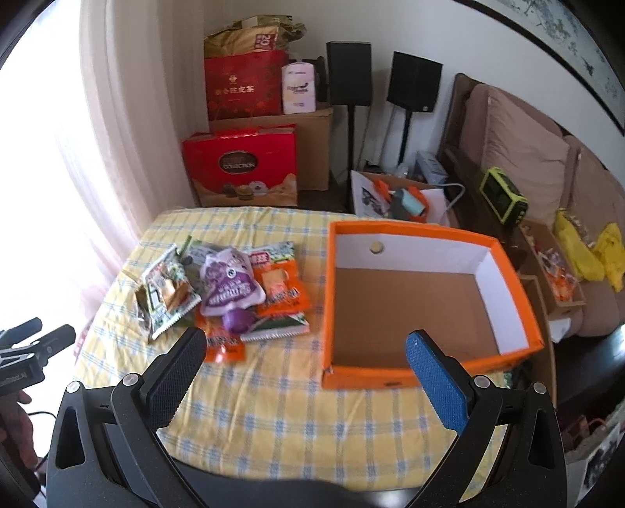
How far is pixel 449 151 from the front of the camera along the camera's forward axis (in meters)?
0.78

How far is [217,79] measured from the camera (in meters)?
0.51

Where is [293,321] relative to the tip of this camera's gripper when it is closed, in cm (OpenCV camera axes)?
(-1.5, 3.3, 13.3)

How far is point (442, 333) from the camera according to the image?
253 mm

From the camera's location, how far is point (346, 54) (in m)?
0.51

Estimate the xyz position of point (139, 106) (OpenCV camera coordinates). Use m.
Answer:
(-0.329, -0.303, 0.314)

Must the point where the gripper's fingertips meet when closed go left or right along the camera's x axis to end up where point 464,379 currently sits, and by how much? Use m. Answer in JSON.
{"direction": "right", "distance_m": 0.053}

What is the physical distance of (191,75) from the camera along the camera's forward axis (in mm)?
472

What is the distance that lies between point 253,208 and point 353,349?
11.52 inches

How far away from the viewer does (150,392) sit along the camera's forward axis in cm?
5.7

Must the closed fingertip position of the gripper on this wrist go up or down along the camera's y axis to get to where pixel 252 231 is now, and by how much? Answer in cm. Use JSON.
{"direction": "up", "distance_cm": 8.1}

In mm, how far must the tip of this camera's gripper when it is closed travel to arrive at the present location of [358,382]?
99

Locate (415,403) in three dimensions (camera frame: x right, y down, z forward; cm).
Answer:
(11.6, 15.2, 20.2)

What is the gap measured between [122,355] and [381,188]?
80.3cm

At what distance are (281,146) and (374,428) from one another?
0.61 metres

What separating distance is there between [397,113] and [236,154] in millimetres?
707

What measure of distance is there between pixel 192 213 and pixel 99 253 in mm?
271

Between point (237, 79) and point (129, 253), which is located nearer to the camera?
point (129, 253)

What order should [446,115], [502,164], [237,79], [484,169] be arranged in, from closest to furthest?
[237,79]
[502,164]
[484,169]
[446,115]

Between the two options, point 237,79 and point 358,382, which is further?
point 237,79

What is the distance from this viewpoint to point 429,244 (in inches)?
11.53

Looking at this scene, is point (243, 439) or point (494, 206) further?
point (494, 206)

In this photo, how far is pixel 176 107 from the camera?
1.621 ft

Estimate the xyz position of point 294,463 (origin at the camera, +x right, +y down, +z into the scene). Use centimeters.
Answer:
(-1.1, 18.9, 16.3)

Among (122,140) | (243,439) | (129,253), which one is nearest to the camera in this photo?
(243,439)

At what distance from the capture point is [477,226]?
53.4 centimetres

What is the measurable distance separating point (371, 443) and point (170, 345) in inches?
9.84
